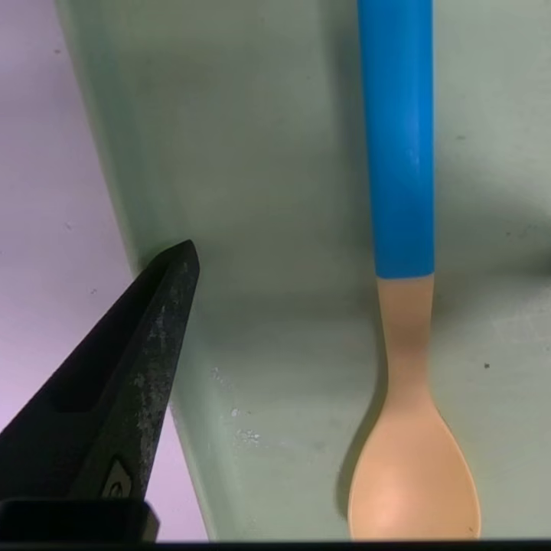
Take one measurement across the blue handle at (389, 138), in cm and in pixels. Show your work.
Actual span ~ 1.4 cm
Endpoints: (366, 139), (432, 138)
Span in the image = sqrt((432 - 366)**2 + (139 - 138)**2) = 66 px
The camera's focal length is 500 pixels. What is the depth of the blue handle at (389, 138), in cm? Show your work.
Depth = focal length * actual span / span in the image = 500 * 1.4 / 66 = 10.6 cm
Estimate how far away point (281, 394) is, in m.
0.146
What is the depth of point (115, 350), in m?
0.086
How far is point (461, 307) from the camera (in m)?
0.134
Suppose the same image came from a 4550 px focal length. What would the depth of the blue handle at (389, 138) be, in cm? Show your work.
Depth = focal length * actual span / span in the image = 4550 * 1.4 / 66 = 96.5 cm
